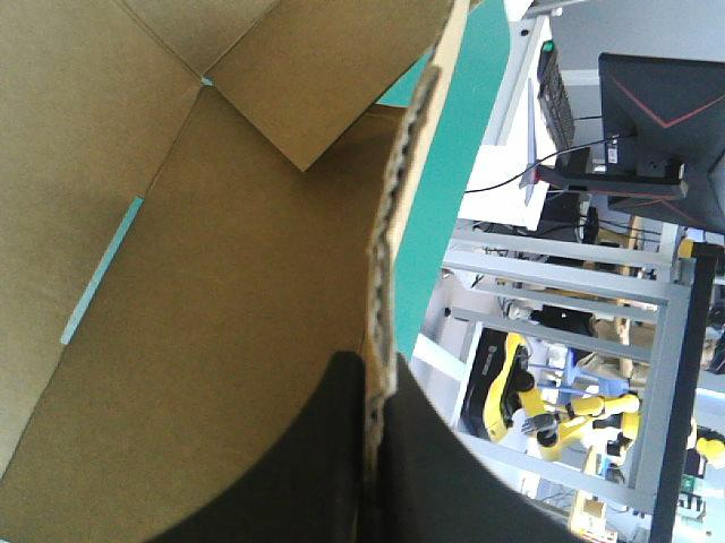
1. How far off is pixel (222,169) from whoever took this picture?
9.6 inches
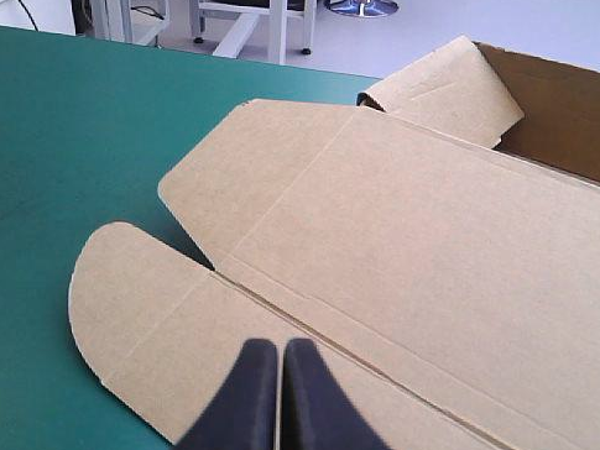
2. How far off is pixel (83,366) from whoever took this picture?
14.7 inches
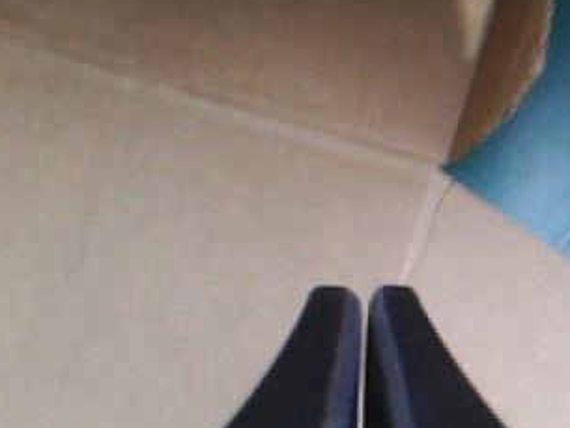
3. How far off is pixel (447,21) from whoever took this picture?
11.6 inches
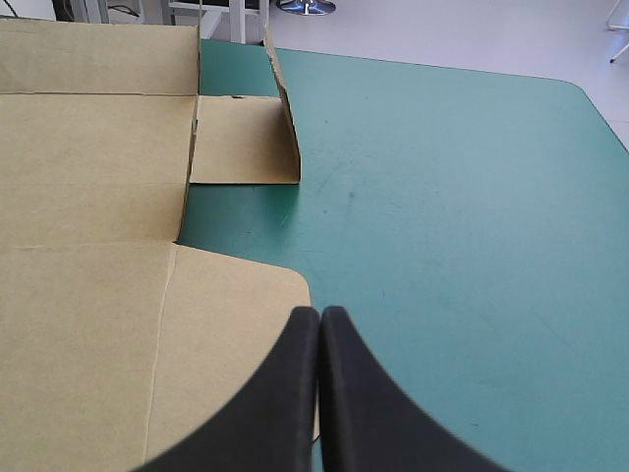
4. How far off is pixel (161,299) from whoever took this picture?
13.4 inches
